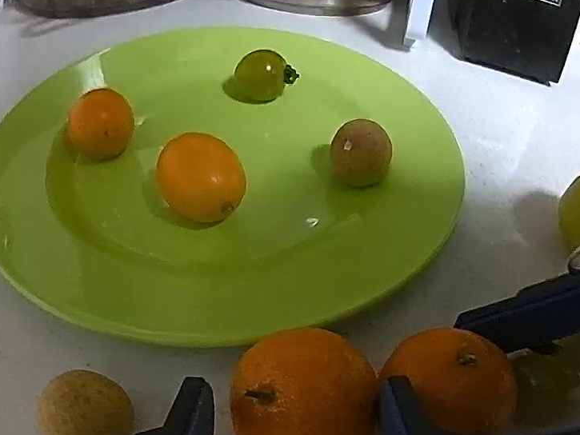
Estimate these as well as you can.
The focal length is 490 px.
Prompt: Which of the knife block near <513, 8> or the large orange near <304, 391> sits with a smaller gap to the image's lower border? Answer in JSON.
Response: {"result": "the large orange"}

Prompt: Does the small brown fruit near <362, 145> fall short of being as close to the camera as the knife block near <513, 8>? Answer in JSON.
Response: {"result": "no"}

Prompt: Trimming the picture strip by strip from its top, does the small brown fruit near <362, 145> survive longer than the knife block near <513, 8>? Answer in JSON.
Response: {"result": "yes"}

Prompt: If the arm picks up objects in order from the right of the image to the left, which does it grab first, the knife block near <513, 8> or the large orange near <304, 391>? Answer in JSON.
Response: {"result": "the knife block"}

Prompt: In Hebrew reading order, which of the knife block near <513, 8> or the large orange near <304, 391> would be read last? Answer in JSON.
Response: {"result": "the large orange"}

